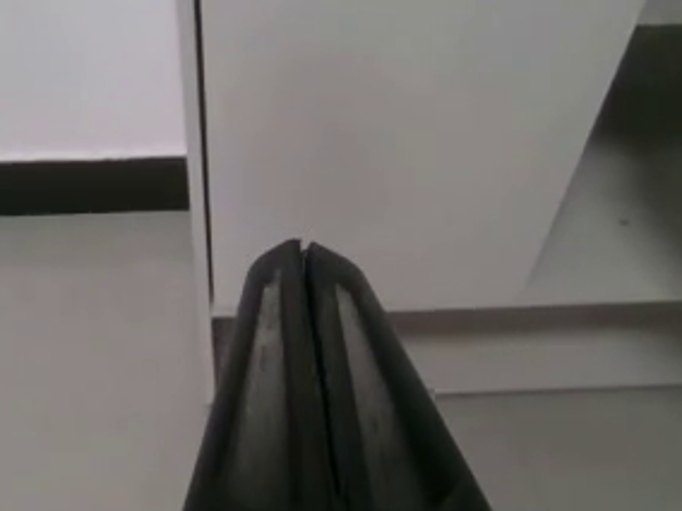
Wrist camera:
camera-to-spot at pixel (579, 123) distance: 45.3 cm
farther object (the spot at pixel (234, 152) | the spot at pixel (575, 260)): the spot at pixel (575, 260)
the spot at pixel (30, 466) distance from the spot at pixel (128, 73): 33.0 cm
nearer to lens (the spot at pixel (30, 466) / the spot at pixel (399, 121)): the spot at pixel (399, 121)
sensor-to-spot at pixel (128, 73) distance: 64.7 cm
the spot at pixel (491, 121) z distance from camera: 44.4 cm
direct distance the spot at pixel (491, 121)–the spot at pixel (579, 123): 5.0 cm
